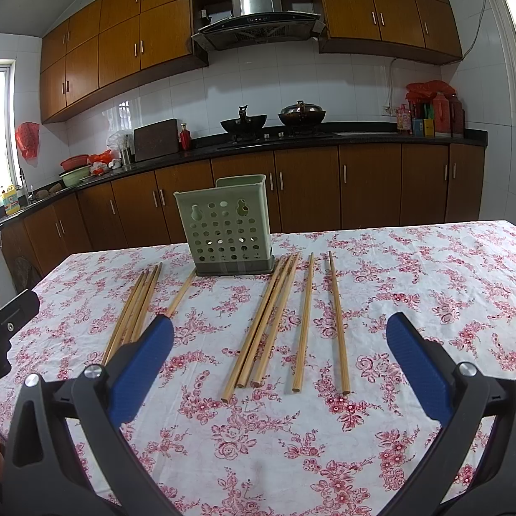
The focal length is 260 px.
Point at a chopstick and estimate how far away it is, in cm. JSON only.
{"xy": [297, 386], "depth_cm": 20.5}
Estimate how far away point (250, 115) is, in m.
1.779
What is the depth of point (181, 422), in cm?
17.3
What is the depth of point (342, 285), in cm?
34.7
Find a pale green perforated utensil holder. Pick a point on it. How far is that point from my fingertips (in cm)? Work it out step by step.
Where the fingertips would meet: pixel (283, 316), depth: about 12.9 cm
Pale green perforated utensil holder: pixel (225, 219), depth: about 35.7 cm
Forward = object depth - fingertip depth = 35.7 - 12.9 = 22.8 cm
Right of the fingertips: about -8.0 cm
Down from the fingertips: about -7.4 cm
Total distance = sqrt(forward^2 + right^2 + down^2) = sqrt(22.8^2 + (-8.0)^2 + (-7.4)^2) = 25.3 cm
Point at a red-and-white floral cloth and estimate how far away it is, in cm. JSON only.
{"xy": [480, 289], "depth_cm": 28.6}
